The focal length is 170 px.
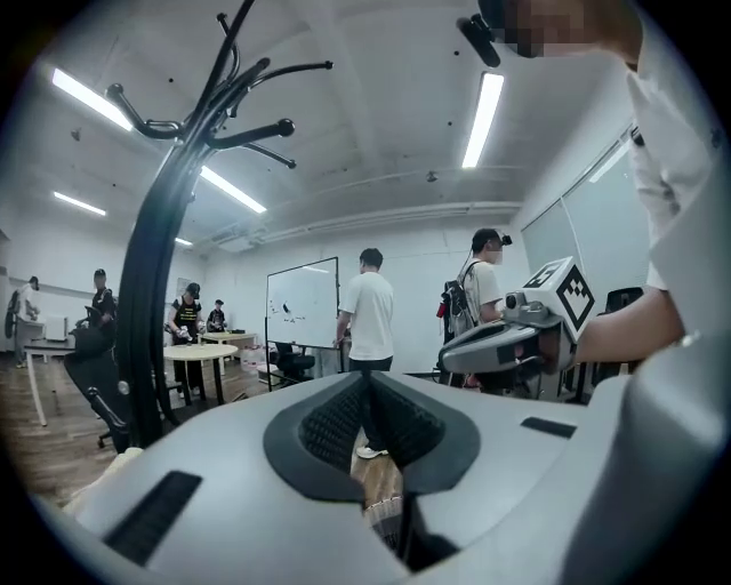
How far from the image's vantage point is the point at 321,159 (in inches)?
97.24

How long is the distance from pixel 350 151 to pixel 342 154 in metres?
0.147

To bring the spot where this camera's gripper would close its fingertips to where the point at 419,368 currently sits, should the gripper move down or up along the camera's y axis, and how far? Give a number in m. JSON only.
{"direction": "down", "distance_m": 1.271}

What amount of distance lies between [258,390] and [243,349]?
1.276 meters

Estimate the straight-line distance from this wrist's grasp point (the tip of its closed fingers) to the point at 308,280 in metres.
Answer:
1.794

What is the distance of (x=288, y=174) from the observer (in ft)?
8.597

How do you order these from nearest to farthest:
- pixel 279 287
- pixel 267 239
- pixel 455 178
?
pixel 279 287, pixel 455 178, pixel 267 239

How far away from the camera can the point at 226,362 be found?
10.660 ft

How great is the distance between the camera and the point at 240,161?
2070 millimetres

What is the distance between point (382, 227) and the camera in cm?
320.2

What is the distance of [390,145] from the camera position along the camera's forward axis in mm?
2318

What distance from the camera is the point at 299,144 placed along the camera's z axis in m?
2.120

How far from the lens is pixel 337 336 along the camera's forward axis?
141.1cm

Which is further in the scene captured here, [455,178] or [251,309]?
[251,309]

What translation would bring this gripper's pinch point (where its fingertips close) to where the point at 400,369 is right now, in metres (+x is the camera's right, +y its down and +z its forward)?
(0.614, 1.309, 2.611)

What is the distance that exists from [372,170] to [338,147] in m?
0.787

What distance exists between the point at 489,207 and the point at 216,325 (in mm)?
5977

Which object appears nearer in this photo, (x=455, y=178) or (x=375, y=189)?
(x=455, y=178)

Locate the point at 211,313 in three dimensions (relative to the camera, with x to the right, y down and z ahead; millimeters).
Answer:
(-3625, 588, 3321)

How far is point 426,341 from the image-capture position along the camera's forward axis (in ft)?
8.808

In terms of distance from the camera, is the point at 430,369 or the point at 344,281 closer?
the point at 430,369

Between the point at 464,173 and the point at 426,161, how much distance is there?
2.394ft

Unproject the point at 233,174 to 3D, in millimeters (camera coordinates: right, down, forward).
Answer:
(-2274, -2018, 2255)

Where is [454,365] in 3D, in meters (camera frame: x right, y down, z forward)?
(0.091, 0.076, 0.153)

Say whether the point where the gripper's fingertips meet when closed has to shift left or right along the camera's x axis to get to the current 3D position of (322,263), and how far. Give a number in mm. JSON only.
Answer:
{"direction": "left", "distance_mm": 428}

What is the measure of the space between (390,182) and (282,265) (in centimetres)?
273.9

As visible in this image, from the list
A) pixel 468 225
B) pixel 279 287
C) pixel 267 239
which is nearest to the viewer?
pixel 279 287
